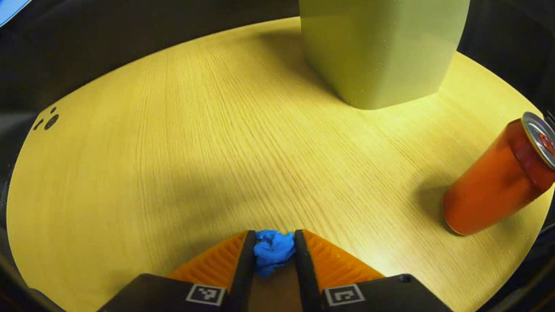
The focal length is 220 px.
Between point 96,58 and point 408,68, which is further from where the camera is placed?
point 96,58

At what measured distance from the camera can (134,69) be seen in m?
0.35

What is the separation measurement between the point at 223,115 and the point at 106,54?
0.38 metres

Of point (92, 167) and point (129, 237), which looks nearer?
point (129, 237)

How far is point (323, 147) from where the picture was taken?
19.9cm

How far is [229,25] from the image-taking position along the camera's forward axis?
0.41 m

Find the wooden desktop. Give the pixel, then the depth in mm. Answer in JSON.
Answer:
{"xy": [190, 144], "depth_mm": 209}

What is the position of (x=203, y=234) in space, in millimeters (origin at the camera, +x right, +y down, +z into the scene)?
(-57, 71, 152)

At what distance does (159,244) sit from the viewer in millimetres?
145

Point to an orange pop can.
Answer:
(496, 177)

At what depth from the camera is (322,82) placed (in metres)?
0.27

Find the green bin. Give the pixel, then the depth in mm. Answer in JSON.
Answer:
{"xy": [379, 4], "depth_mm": 120}

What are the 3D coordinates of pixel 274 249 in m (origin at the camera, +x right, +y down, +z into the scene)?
(-0.001, 0.066, 0.123)

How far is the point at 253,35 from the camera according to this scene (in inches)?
15.62

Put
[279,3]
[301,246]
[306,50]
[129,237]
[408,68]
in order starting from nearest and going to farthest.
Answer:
[301,246]
[129,237]
[408,68]
[306,50]
[279,3]

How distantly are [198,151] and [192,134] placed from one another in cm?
2.9

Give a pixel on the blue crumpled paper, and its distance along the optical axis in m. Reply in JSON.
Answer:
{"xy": [273, 248], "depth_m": 0.123}

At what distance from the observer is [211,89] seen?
27.1cm

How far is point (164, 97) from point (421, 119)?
1.130ft

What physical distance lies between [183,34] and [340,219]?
1.625ft

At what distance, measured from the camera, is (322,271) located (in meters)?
0.09
